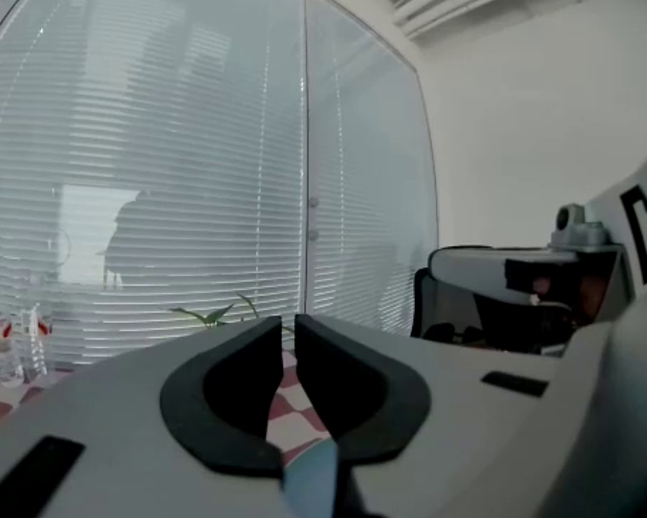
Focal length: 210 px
Query: farther from camera: point x=276, y=44 or point x=125, y=348?
Result: point x=276, y=44
Query: farther from camera: point x=261, y=167 or point x=432, y=186?
Result: point x=432, y=186
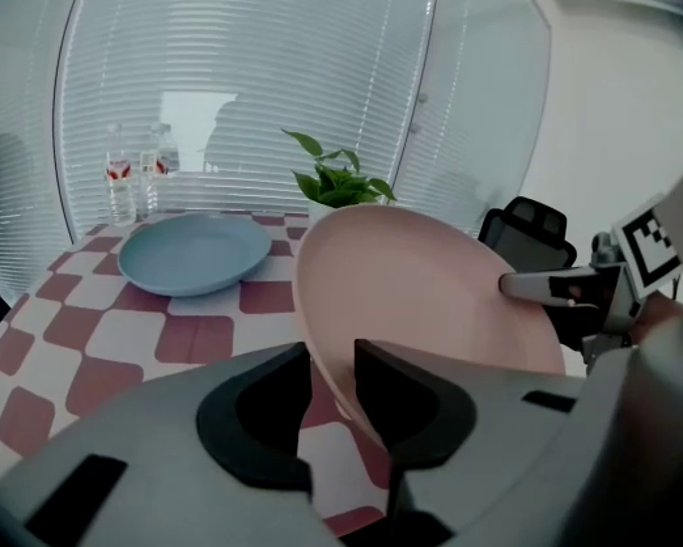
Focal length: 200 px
Query: farther from camera: point x=230, y=372 or point x=478, y=215?
Result: point x=478, y=215
Query: farther from camera: point x=373, y=250 or point x=327, y=152?
Result: point x=327, y=152
